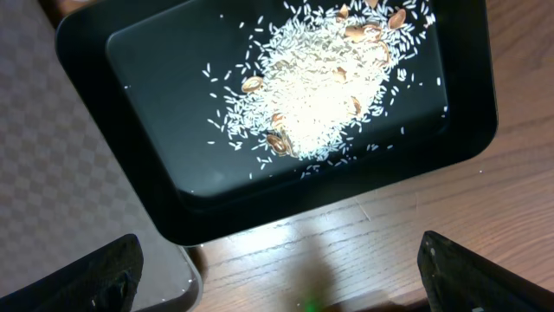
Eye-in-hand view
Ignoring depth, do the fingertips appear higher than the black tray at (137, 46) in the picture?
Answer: No.
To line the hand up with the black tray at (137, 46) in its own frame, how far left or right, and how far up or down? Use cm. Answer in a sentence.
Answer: The in-plane displacement from the gripper axis to the black tray at (137, 46) amounts to 10.9 cm to the left and 5.8 cm up.
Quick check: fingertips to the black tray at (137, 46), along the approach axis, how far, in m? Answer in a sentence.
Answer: The forward offset of the black tray at (137, 46) from the gripper's fingertips along the tool axis is 0.162 m.
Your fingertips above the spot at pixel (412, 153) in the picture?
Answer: No.
